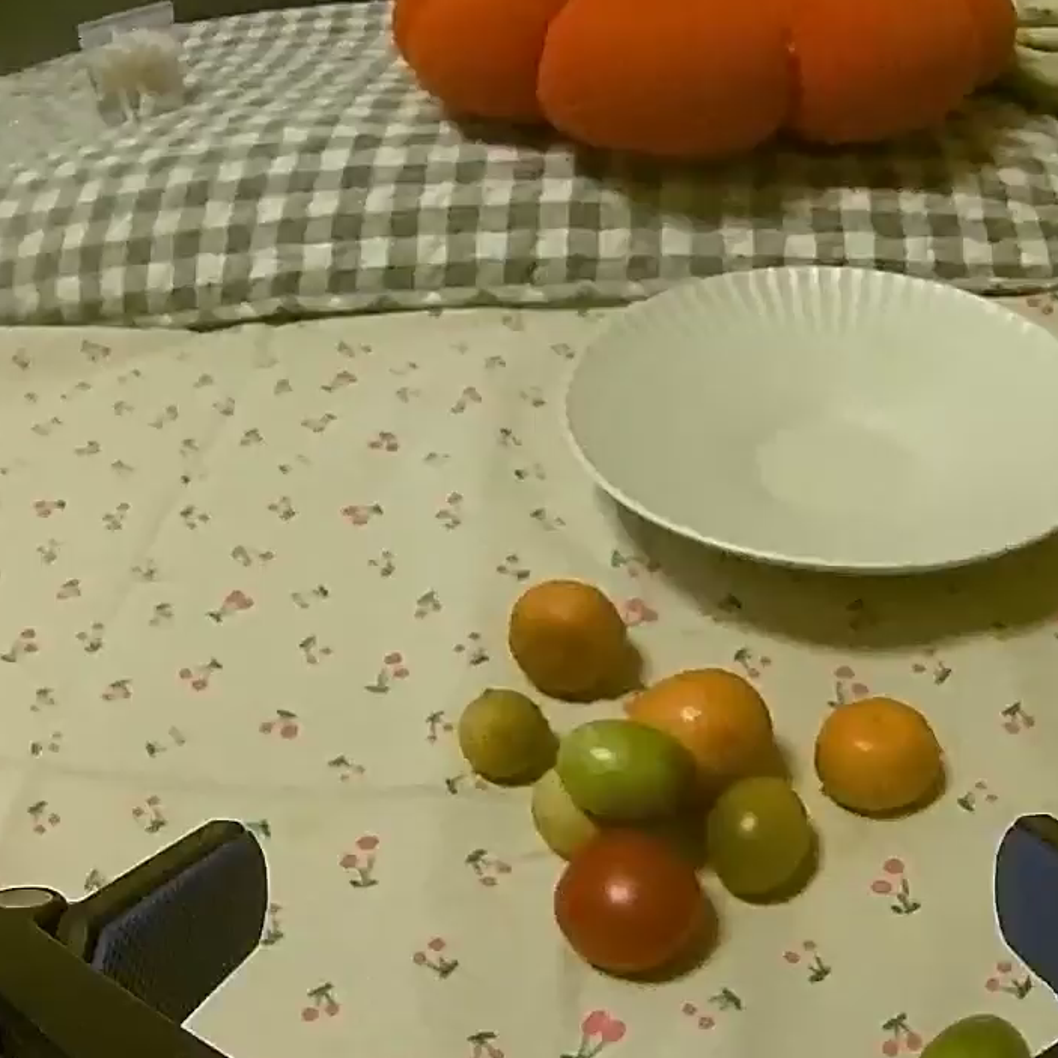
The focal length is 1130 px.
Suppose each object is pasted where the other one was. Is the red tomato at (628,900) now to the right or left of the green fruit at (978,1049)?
right
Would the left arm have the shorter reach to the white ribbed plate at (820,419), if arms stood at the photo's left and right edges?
no
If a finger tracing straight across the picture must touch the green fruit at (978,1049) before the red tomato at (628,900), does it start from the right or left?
right
